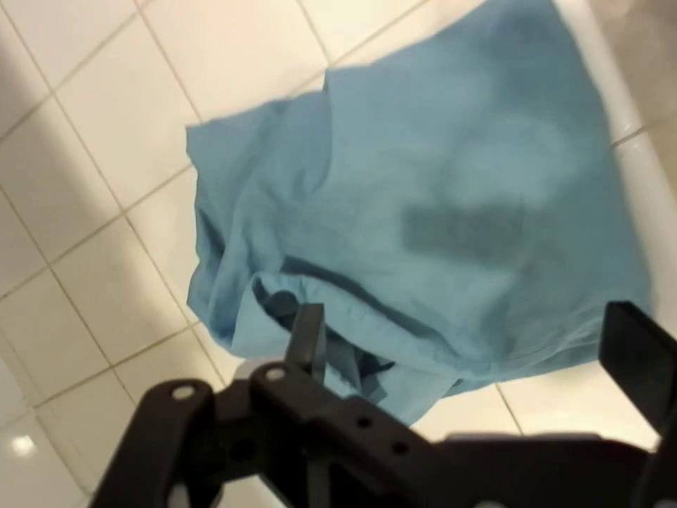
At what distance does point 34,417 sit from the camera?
571 mm

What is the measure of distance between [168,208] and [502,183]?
27.2 cm

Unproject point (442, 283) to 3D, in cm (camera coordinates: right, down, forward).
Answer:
(6.6, 1.9, 32.6)

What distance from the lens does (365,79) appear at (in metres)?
0.292

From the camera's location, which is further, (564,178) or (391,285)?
(391,285)

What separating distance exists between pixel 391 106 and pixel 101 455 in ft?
1.574

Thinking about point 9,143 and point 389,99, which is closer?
point 389,99

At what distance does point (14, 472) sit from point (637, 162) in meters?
0.617

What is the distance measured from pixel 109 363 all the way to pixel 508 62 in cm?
44.4

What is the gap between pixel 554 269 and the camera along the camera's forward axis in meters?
0.308

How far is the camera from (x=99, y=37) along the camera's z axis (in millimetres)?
414

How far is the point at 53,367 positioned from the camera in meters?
0.542

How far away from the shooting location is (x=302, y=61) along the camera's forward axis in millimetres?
360

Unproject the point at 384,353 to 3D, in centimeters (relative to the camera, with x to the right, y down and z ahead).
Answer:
(3.0, 6.4, 33.0)

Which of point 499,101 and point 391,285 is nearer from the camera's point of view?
point 499,101

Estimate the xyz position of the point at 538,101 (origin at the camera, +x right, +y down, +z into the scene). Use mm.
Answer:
(109, -83, 276)

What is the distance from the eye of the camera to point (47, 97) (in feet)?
1.473

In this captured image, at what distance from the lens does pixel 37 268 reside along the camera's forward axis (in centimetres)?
51.1

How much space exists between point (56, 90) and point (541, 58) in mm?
383

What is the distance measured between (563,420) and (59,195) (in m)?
0.457

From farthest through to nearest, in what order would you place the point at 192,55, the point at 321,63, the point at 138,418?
the point at 192,55 > the point at 321,63 > the point at 138,418

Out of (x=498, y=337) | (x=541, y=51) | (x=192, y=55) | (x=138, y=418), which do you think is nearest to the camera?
(x=138, y=418)

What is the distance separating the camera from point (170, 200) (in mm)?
433
